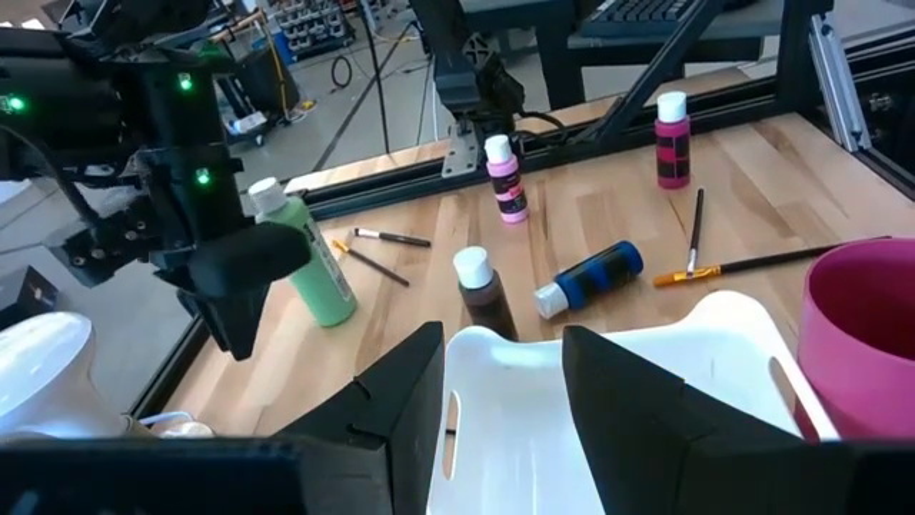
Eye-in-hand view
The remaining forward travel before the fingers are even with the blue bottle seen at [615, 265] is 11.0 inches.
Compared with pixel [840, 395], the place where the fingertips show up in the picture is higher.
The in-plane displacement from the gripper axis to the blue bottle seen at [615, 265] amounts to 4.8 inches right and 3.3 inches down.
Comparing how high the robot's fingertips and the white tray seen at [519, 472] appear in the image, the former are higher.
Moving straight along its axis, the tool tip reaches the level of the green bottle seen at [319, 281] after 13.0 inches.
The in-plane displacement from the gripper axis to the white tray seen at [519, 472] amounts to 1.1 inches right and 7.3 inches down.
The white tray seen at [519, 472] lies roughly 9.4 inches from the fingertips.
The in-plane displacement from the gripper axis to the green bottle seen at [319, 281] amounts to 6.0 inches left and 4.7 inches down.
